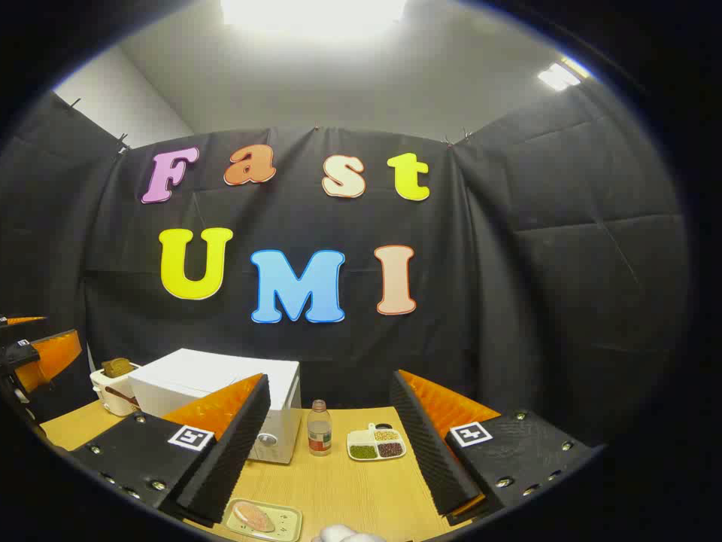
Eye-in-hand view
The estimated depth of the surface at column 510, row 342 from the camera is 68.3 cm.
The estimated depth of the surface at column 144, row 154 from the camera is 70.0 cm.
Between the surface at column 365, row 248 and the surface at column 144, row 399, the one lying at greater depth is the surface at column 365, row 248.
Straight-line distance, the surface at column 510, row 342 to the surface at column 144, row 154: 185.7 cm.
The surface at column 365, row 248 and the surface at column 262, row 356 sit about 60.9 cm from each other.
The surface at column 262, row 356 has a depth from the camera of 79.6 cm.
The 3D distance between the surface at column 460, row 420 and the surface at column 245, row 210 comes to 95.4 cm.
